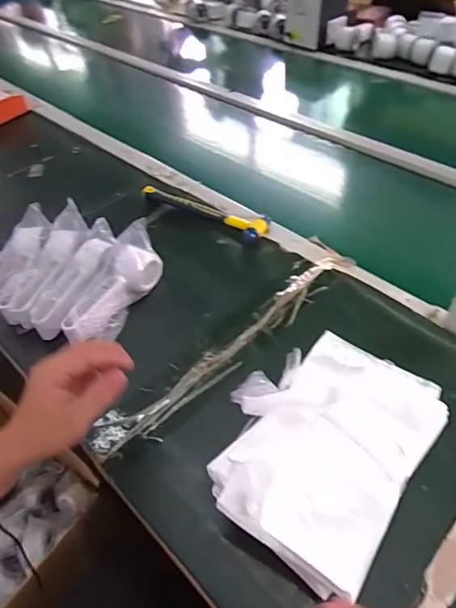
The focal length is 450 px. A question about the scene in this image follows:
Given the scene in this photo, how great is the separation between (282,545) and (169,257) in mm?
447

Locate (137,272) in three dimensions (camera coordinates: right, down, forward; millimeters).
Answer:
(-124, -43, 615)

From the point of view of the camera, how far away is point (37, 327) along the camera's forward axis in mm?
580

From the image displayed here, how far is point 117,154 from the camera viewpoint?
0.934 meters

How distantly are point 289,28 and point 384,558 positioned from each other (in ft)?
4.420

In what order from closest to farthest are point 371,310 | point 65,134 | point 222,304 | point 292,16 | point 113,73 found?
point 371,310 → point 222,304 → point 65,134 → point 292,16 → point 113,73

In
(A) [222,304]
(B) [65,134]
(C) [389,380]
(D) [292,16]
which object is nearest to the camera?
(C) [389,380]

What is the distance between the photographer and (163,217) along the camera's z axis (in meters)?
0.785

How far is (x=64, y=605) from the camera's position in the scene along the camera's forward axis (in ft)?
2.199

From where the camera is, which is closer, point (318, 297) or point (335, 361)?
point (335, 361)

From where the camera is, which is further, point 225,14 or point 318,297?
point 225,14

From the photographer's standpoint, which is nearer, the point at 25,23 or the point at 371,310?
the point at 371,310

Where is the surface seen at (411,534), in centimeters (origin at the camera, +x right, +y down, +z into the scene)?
(17.2, 21.6, 42.0)

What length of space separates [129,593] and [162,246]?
0.534 meters

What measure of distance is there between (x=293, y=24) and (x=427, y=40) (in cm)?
37.1

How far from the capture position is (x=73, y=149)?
3.109 ft

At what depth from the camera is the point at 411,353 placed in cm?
54.1

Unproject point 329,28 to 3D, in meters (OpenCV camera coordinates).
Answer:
(0.284, -0.771, 1.255)

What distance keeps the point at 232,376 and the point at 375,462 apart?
192mm

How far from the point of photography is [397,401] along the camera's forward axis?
435mm

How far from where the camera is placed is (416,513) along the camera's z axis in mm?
432

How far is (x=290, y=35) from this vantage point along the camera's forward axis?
129.5 cm

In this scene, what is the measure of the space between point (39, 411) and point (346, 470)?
0.279m
